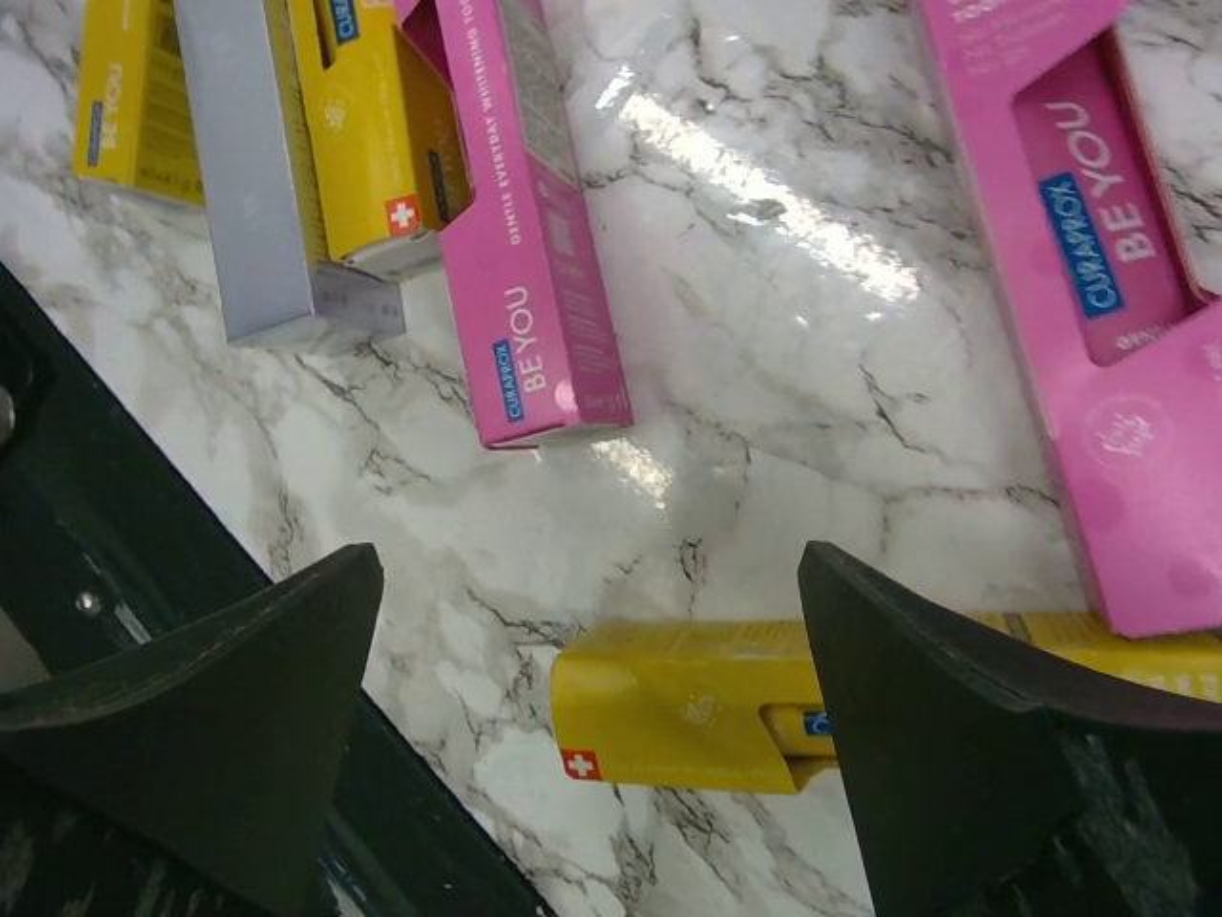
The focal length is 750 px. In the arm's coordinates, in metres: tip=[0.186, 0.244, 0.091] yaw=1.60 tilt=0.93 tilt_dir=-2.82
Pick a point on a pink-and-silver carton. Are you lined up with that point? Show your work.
Pink-and-silver carton: pixel (541, 354)
Where the gripper would land if it went straight down: (694, 529)
Error right in the image: about -0.031 m
Error up in the image: about 0.048 m
Image right, in the arm's axes = (cos(yaw), sin(yaw)) = (cos(1.60), sin(1.60)) = (-0.029, 1.000)
Image up, in the arm's axes = (-sin(yaw), cos(yaw)) = (-1.000, -0.029)
Move = error right * image right + error up * image up = -0.031 * (-0.029, 1.000) + 0.048 * (-1.000, -0.029) = (-0.047, -0.032) m
Target = tip + move = (0.186, 0.244) + (-0.047, -0.032) = (0.139, 0.212) m
Distance to move = sqrt((-0.047)^2 + (-0.032)^2) = 0.057 m
Lined up (within 0.02 m)? 0.057 >= 0.02, so no
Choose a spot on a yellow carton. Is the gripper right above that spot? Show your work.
Yellow carton: pixel (379, 109)
Where the gripper would land if it went straight down: (694, 529)
Error right in the image: about -0.082 m
Error up in the image: about 0.123 m
Image right, in the arm's axes = (cos(yaw), sin(yaw)) = (cos(1.60), sin(1.60)) = (-0.029, 1.000)
Image up, in the arm's axes = (-sin(yaw), cos(yaw)) = (-1.000, -0.029)
Move = error right * image right + error up * image up = -0.082 * (-0.029, 1.000) + 0.123 * (-1.000, -0.029) = (-0.121, -0.086) m
Target = tip + move = (0.186, 0.244) + (-0.121, -0.086) = (0.065, 0.158) m
Distance to move = sqrt((-0.121)^2 + (-0.086)^2) = 0.148 m
Lined up (within 0.02 m)? 0.148 >= 0.02, so no
